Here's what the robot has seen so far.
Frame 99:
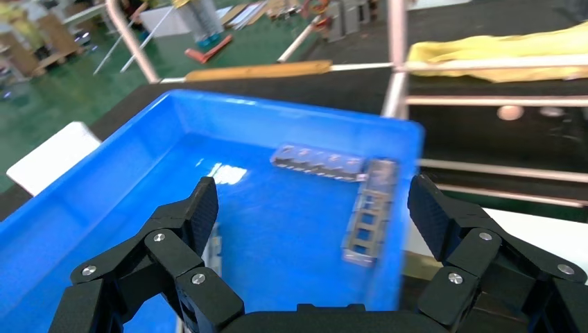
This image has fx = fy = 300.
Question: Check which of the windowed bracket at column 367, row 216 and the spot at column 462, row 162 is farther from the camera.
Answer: The spot at column 462, row 162.

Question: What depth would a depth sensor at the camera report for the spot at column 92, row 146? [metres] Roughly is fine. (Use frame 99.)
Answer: Approximately 0.48 metres.

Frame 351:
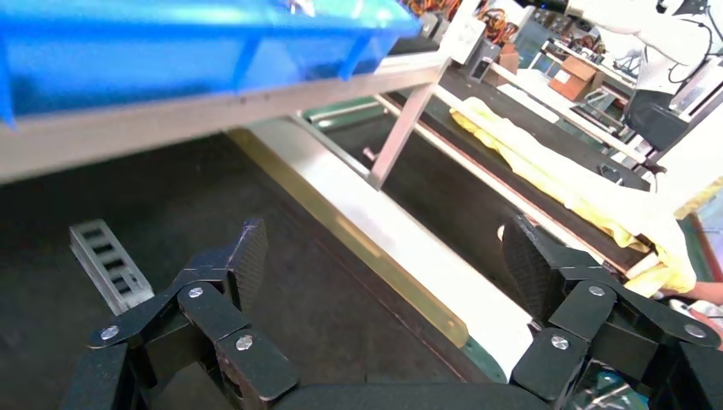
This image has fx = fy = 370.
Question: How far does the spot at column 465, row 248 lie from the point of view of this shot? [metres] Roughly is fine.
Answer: Approximately 1.25 metres.

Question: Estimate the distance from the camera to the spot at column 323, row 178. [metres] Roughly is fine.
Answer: Approximately 0.61 metres.

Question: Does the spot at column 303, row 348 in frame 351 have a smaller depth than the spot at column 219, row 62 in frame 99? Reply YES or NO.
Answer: YES.

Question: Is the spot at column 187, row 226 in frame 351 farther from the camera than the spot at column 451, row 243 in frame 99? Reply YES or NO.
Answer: YES.

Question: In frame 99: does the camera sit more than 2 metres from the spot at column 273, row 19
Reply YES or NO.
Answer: YES.

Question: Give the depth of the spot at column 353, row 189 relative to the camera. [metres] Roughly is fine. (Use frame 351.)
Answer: Approximately 0.63 metres.

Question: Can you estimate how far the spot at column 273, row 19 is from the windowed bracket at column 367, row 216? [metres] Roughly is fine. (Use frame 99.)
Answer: Approximately 4.12 metres.

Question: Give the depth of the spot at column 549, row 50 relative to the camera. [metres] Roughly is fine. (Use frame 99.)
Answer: Approximately 0.80 metres.

